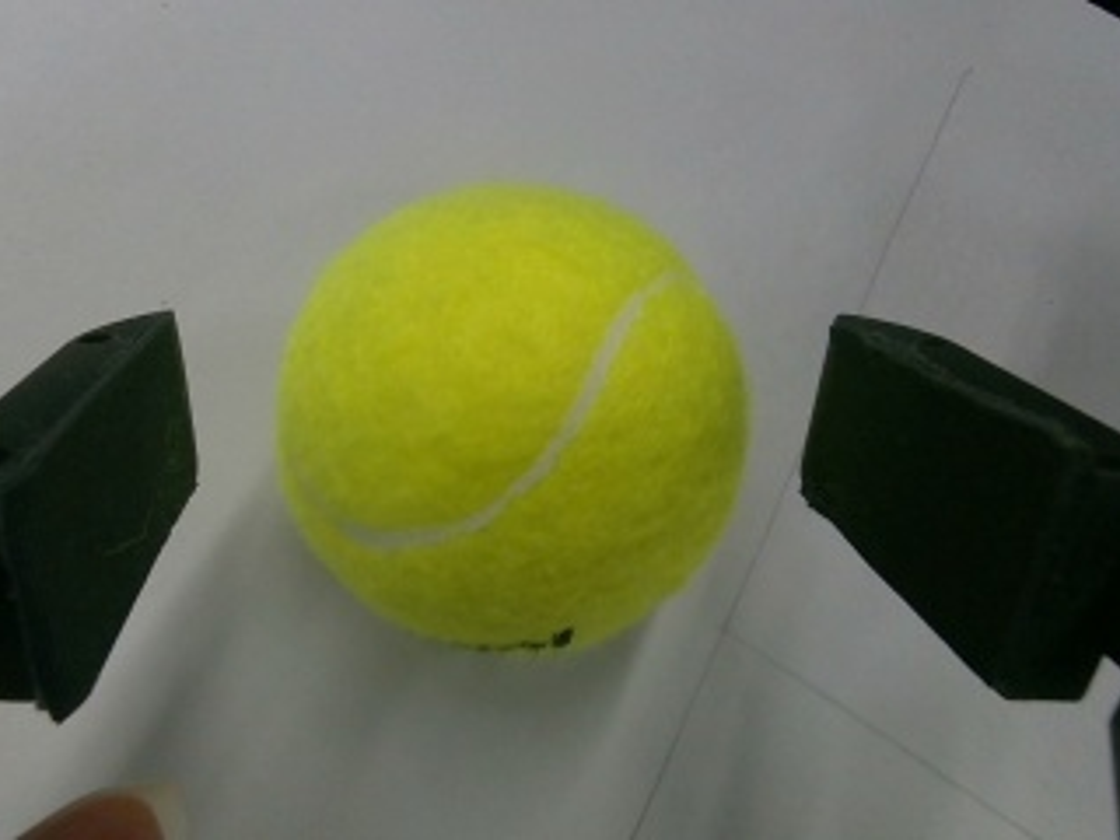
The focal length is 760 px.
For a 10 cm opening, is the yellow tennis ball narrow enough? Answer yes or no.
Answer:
yes
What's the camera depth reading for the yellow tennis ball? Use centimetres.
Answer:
8.0
